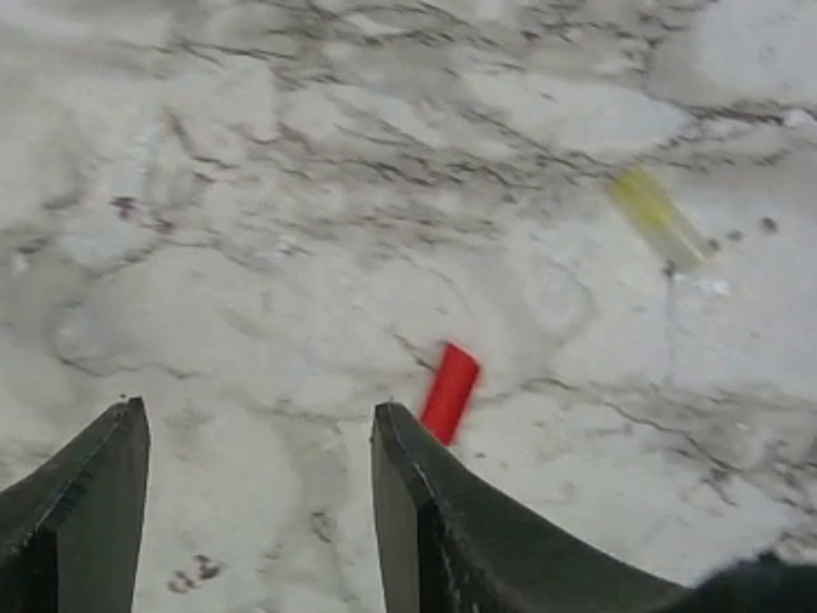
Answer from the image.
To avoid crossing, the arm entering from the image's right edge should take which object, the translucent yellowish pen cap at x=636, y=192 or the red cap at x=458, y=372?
The translucent yellowish pen cap
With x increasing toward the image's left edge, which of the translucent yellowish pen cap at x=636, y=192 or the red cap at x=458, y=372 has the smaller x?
The translucent yellowish pen cap
